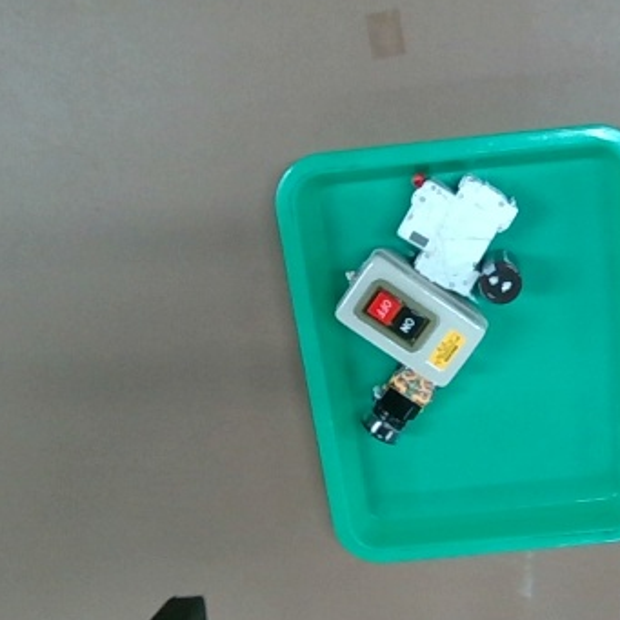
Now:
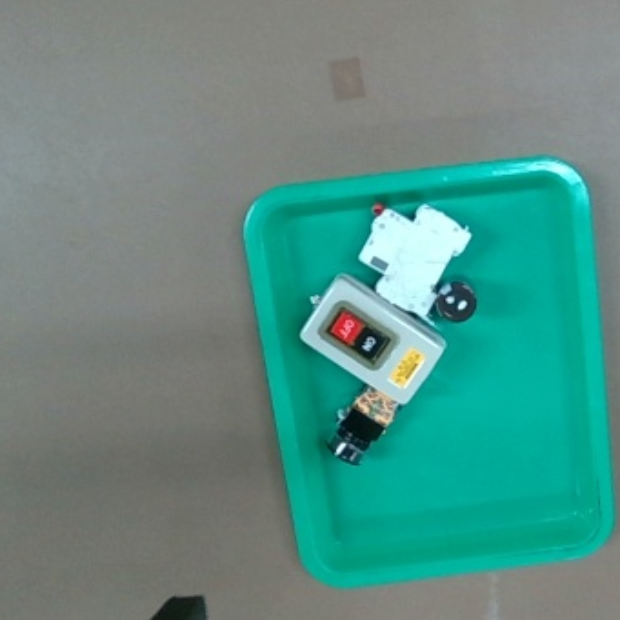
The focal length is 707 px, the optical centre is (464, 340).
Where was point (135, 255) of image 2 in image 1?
[163, 223]
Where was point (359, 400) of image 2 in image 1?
[395, 379]
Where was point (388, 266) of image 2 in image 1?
[428, 242]
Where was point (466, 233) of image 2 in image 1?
[512, 208]
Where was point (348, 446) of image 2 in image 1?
[383, 425]
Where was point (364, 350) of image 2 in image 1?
[402, 330]
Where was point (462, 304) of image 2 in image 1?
[506, 285]
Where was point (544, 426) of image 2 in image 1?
[587, 407]
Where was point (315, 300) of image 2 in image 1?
[351, 277]
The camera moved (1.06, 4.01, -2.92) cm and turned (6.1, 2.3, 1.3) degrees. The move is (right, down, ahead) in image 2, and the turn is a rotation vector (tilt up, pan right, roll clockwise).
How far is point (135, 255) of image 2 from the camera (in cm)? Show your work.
Same point in image 1: (163, 223)
Lens distortion: small
With the camera's turn undone = (163, 223) rotated by (-6.1, -2.3, -1.3) degrees = (131, 305)
Parallax in y = 305 - 255 = 50 px
Pixels from centre = 305 - 340 = -35 px
Depth = (focal length · move down - pixels from centre · move ahead) / parallax = (707 · 4.01 - (-35) · (-2.92)) / 50 = (2835.07 - 102.2) / 50 = 2732.87 / 50 = 54.7 cm
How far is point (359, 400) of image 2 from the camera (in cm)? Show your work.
Same point in image 1: (395, 379)
Lens distortion: small
With the camera's turn undone = (395, 379) rotated by (-6.1, -2.3, -1.3) degrees = (367, 458)
Parallax in y = 458 - 400 = 58 px
Pixels from centre = 458 - 340 = 118 px
Depth = (focal length · move down - pixels from centre · move ahead) / parallax = (707 · 4.01 - 118 · (-2.92)) / 58 = (2835.07 - (-344.56)) / 58 = 3179.63 / 58 = 54.8 cm
